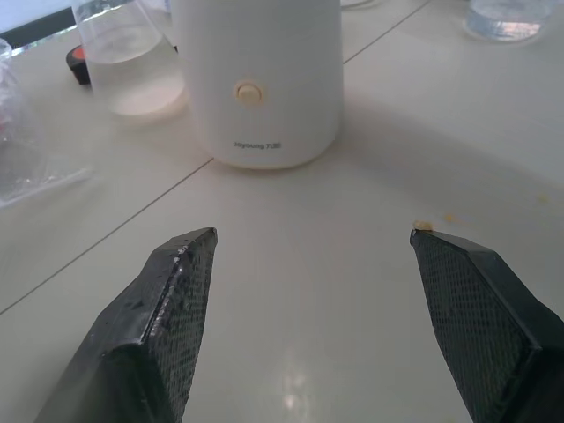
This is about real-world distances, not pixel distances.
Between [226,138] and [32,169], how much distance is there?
19.7 centimetres

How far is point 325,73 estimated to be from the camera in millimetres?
259

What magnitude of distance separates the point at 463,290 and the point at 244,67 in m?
0.21

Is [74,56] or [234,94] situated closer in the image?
[234,94]

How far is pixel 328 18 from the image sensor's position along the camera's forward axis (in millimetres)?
239

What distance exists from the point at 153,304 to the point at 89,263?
0.793 ft

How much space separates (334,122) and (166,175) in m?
0.16

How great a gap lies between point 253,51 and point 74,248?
0.21 metres

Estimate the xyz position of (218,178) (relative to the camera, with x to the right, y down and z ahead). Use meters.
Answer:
(-0.053, -0.029, 0.308)

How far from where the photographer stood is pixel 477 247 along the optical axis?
7.7 cm

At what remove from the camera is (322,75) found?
10.15 inches

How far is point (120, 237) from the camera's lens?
0.919 feet

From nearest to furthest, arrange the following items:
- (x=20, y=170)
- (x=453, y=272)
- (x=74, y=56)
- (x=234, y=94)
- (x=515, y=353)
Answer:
1. (x=515, y=353)
2. (x=453, y=272)
3. (x=234, y=94)
4. (x=20, y=170)
5. (x=74, y=56)

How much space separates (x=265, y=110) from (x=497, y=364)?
0.738 ft

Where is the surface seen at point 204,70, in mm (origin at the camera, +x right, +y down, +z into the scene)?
(-52, -100, 244)

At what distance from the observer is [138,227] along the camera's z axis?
0.28 meters

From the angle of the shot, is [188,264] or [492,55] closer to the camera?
[188,264]

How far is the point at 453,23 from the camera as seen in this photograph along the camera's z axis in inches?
17.01

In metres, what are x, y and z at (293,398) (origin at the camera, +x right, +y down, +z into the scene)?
(0.009, 0.101, 0.185)

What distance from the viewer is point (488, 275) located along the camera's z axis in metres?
0.07

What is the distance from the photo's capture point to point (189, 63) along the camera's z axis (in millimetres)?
248

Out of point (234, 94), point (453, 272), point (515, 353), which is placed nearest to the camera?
point (515, 353)

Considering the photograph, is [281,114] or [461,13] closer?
[281,114]
